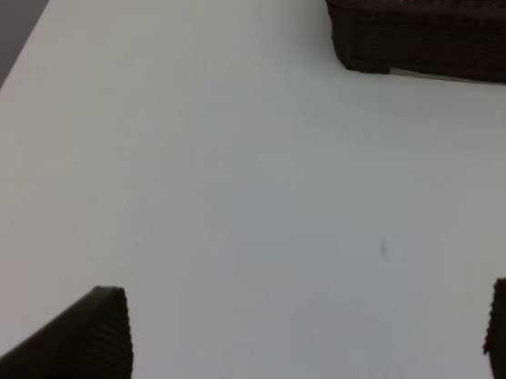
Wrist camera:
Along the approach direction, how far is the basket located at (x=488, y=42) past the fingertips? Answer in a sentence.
It's 39.6 centimetres.

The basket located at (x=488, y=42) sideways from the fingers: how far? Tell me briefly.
About 17.0 centimetres to the right, I think.

